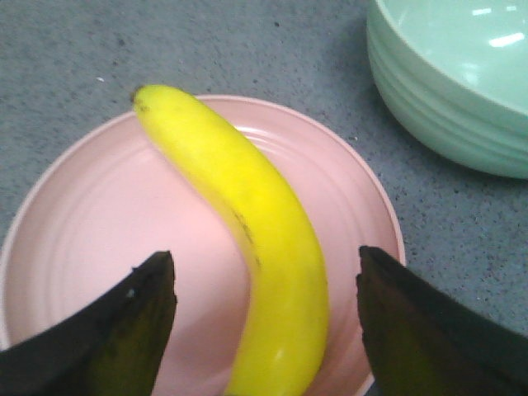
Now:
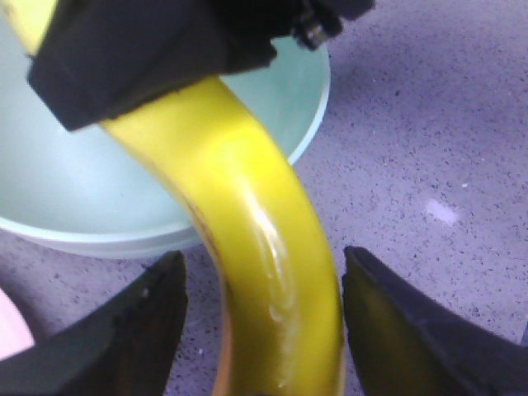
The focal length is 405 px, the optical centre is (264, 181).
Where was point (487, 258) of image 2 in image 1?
out of view
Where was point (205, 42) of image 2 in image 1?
out of view
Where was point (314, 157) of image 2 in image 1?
out of view
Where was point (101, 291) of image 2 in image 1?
[414, 198]
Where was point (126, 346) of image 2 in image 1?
on the gripper
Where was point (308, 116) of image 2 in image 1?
out of view
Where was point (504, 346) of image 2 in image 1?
on the gripper
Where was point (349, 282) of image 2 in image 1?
on the gripper
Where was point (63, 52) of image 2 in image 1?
out of view
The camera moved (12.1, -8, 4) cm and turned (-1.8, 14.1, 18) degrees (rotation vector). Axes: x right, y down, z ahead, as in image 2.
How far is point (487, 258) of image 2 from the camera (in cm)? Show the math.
Match in image 1: out of view, so can't triangulate
Estimated depth ≈ 27.0 cm
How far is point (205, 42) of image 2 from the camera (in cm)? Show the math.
Match in image 1: out of view, so can't triangulate
Estimated depth ≈ 8.4 cm
